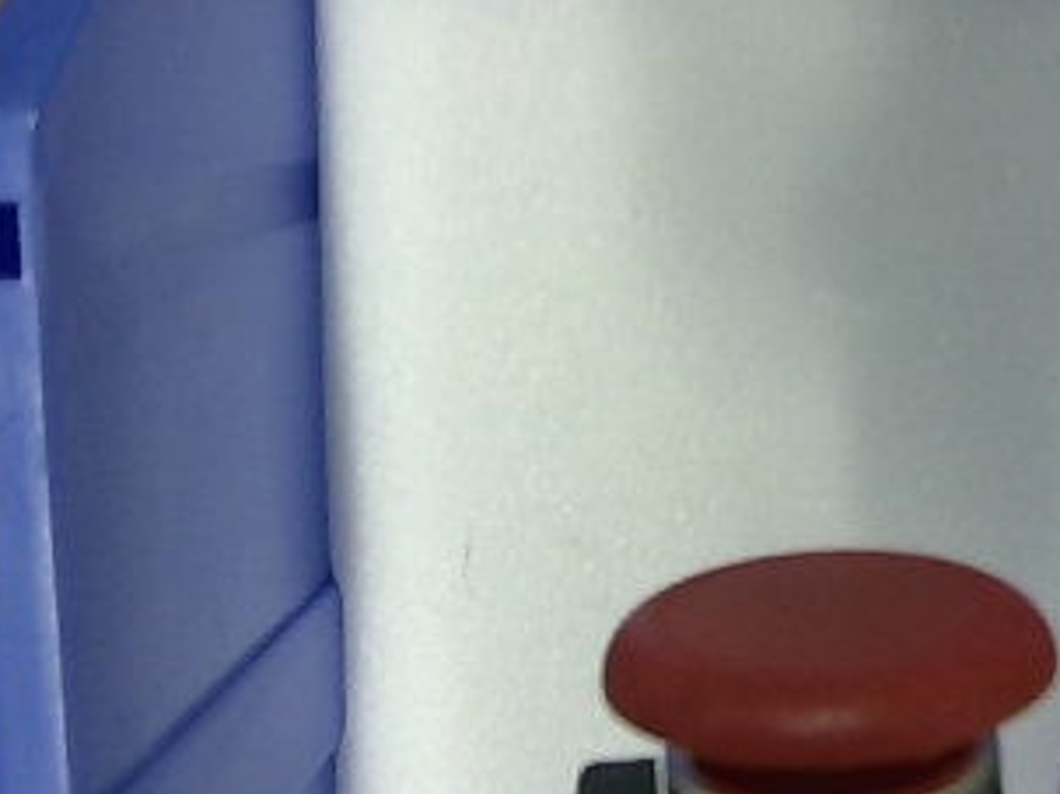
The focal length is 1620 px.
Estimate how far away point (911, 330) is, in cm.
31.0
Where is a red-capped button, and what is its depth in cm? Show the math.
Pixel: (830, 673)
Edges: (606, 673), (1054, 673)
Size in pixels = 1054 - 606 = 448 px
True size ≈ 4.0 cm
Distance = focal length · true size / size in pixels = 1620 · 4.0 / 448 = 14.5 cm
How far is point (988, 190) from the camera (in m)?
0.306
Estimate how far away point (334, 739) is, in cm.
31.7
